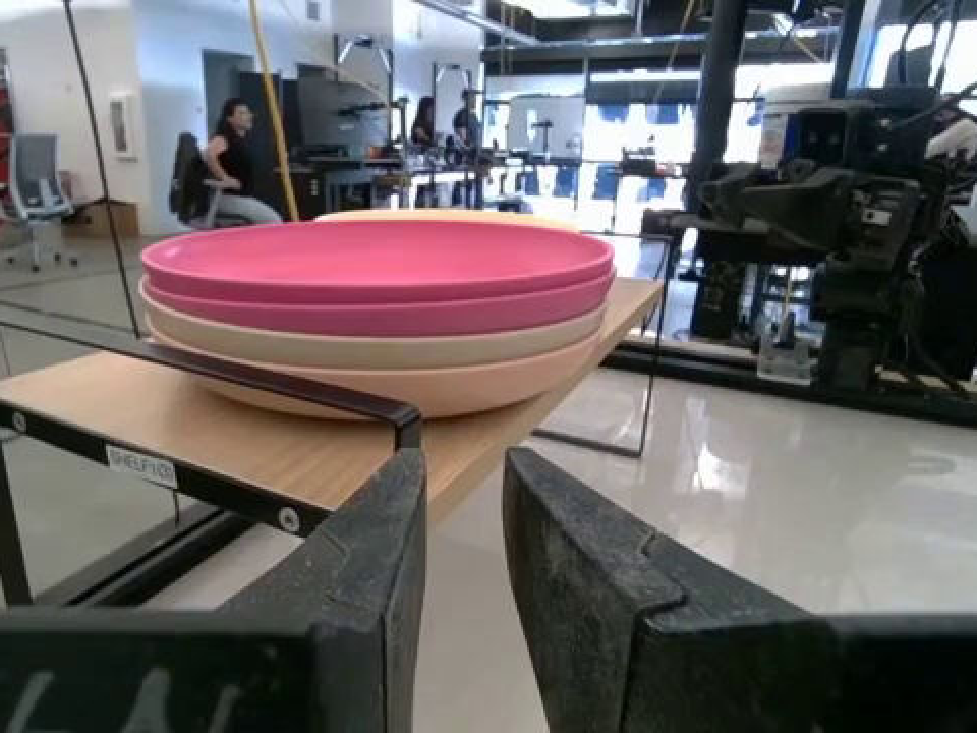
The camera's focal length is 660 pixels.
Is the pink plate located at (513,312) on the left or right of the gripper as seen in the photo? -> Right, that's it.
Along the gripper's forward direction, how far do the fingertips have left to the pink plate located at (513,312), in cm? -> Estimated 12.1cm.
